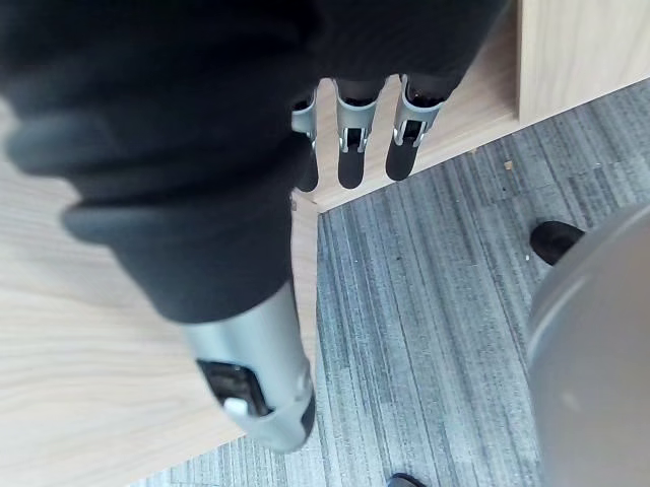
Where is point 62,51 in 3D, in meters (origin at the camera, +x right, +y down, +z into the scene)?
(-0.030, -0.024, 0.036)

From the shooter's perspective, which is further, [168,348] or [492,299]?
[492,299]

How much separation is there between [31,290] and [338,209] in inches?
22.73

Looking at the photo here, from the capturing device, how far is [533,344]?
7.01 inches

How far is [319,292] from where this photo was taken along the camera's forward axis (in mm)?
727

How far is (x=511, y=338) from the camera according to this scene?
1.682ft

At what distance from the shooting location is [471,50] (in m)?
0.07

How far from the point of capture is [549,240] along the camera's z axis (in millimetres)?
482

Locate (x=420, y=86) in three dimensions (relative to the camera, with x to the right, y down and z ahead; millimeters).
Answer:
(39, -61, 114)

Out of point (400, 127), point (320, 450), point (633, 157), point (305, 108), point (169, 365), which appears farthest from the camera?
point (320, 450)

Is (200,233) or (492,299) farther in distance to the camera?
(492,299)

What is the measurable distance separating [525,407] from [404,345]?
205mm

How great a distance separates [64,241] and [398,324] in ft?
1.76

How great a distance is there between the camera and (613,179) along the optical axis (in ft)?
1.57

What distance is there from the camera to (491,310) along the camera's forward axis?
535 mm

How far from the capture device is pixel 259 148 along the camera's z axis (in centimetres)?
4.9

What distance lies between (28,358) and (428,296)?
0.57 m

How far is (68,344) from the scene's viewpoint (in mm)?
285

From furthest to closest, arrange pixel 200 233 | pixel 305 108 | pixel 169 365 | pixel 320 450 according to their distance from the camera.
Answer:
pixel 320 450, pixel 169 365, pixel 305 108, pixel 200 233

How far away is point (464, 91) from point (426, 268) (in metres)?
0.33

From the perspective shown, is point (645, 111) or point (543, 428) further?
point (645, 111)

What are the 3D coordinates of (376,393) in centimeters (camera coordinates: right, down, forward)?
(12.2, 27.5, 61.3)

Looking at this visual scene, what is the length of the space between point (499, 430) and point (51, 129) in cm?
64.2
